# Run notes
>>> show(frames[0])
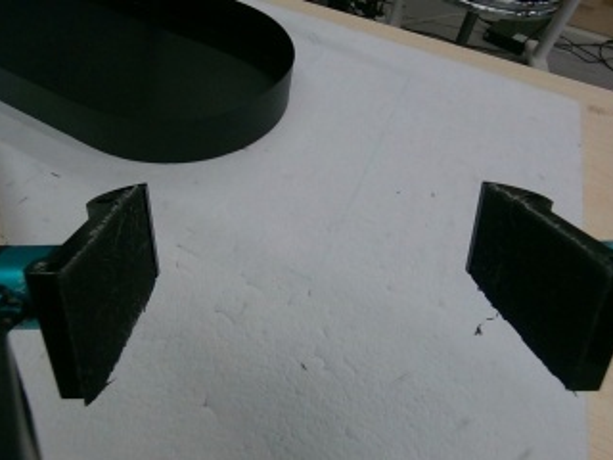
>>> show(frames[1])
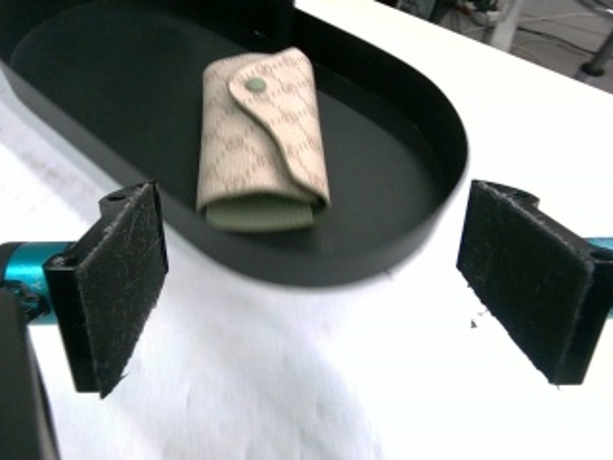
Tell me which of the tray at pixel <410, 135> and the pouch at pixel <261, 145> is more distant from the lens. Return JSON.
{"estimate": "tray"}
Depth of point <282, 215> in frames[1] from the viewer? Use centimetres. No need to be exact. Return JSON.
{"estimate_cm": 19}
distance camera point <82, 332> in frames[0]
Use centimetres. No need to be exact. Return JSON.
{"estimate_cm": 7}
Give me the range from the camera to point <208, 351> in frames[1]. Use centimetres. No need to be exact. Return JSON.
{"estimate_cm": 16}
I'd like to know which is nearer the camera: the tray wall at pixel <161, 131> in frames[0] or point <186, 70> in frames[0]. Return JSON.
{"estimate": "tray wall at pixel <161, 131> in frames[0]"}
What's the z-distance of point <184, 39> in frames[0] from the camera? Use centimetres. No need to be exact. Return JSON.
{"estimate_cm": 32}
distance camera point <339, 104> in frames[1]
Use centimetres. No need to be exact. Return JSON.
{"estimate_cm": 26}
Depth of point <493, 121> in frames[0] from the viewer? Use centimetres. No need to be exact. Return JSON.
{"estimate_cm": 30}
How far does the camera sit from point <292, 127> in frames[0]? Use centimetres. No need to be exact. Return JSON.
{"estimate_cm": 26}
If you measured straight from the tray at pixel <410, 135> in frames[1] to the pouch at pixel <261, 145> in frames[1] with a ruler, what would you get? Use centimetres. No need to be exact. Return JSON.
{"estimate_cm": 10}
